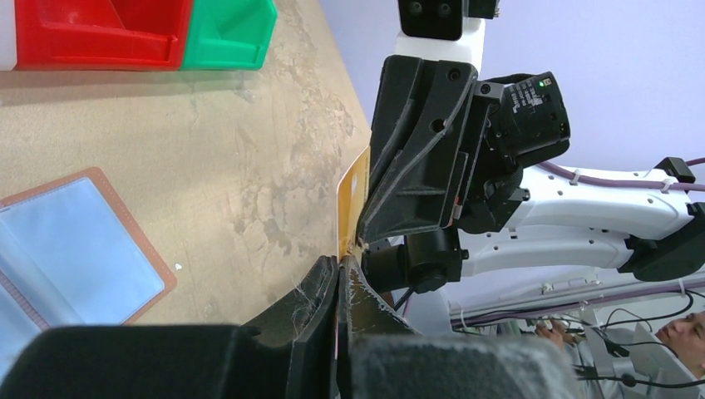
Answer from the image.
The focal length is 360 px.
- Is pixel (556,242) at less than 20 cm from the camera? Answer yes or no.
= no
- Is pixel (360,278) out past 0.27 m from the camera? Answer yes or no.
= no
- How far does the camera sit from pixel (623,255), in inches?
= 16.0
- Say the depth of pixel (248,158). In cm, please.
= 39.8
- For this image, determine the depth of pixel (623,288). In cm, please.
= 64.1
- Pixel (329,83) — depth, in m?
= 0.637
